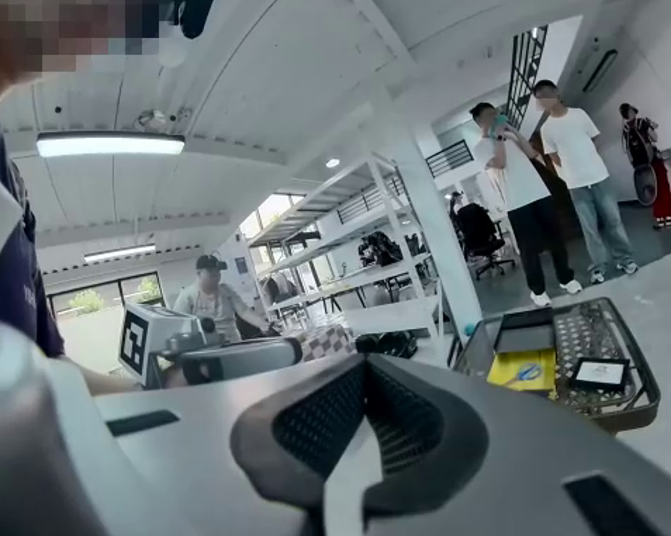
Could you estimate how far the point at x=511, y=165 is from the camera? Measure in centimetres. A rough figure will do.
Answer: The point at x=511, y=165 sits about 119 centimetres away.
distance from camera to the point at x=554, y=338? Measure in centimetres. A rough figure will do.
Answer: The camera is 43 centimetres from the point at x=554, y=338.
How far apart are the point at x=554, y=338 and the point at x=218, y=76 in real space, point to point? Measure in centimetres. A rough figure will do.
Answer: Somewhere around 253 centimetres.
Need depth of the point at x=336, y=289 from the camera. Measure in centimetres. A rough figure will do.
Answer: I'd estimate 187 centimetres.
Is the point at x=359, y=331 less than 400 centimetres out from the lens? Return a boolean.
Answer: True
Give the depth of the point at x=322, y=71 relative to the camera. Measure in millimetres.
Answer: 1531 millimetres or so.
